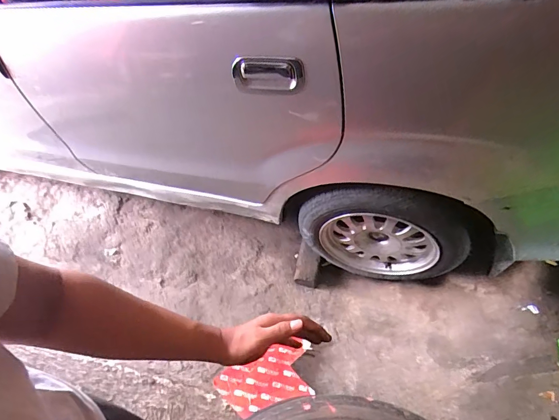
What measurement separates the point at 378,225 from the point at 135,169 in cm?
90.1

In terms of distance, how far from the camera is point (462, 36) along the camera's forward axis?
0.731 m

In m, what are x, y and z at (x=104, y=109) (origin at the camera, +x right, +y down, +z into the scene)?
(-0.655, -0.373, 1.364)

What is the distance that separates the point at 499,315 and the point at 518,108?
85.1cm

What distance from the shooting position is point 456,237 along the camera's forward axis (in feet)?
3.817

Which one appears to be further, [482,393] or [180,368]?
[180,368]

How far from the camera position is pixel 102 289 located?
1.361 feet

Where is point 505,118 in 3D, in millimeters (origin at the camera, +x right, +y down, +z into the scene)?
(510, -205, 857)

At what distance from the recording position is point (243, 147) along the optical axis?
1239mm

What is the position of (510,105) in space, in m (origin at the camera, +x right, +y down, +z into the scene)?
(0.508, -0.229, 0.836)

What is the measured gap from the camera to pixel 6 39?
1.231 metres

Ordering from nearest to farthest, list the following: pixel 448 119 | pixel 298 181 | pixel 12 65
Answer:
pixel 448 119 < pixel 298 181 < pixel 12 65

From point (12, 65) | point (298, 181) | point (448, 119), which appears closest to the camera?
point (448, 119)

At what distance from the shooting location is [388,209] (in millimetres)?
1121

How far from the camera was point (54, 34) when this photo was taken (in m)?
1.160

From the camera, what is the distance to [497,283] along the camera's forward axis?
1439 mm

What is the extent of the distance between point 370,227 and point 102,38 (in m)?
1.025

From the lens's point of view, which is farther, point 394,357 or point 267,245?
point 267,245

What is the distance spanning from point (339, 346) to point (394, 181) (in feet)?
2.277

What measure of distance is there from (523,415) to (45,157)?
6.395 ft

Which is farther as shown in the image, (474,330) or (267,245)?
(267,245)

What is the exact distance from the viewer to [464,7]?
68.4 centimetres

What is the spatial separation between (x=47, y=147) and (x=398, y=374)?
1556 millimetres
